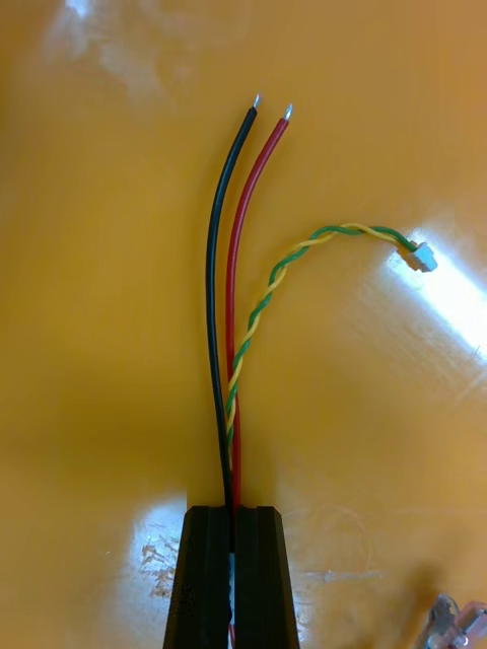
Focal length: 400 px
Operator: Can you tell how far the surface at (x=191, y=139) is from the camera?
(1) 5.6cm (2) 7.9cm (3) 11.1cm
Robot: (2)
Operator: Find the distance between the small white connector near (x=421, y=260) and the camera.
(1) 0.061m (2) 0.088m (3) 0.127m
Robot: (2)
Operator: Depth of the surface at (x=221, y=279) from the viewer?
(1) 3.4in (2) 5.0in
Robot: (1)
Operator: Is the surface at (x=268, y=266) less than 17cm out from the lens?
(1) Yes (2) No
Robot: (1)
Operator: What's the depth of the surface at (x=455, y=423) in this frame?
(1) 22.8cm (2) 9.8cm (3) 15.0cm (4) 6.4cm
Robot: (2)
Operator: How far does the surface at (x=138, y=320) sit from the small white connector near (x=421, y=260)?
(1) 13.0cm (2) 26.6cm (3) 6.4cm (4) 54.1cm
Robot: (3)
